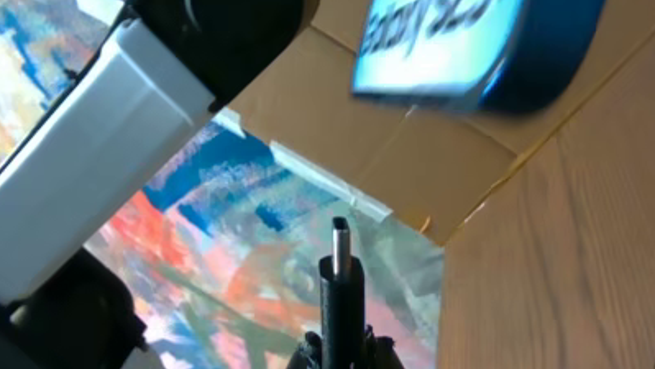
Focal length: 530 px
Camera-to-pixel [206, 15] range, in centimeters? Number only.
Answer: 22.9
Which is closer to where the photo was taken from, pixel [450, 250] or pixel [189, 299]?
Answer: pixel [450, 250]
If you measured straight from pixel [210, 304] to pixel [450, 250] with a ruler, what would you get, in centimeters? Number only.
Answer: 57.3
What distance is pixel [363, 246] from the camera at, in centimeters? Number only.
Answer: 97.4
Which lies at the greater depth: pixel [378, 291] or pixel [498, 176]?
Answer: pixel [378, 291]
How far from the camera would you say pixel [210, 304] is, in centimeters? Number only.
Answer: 116.8
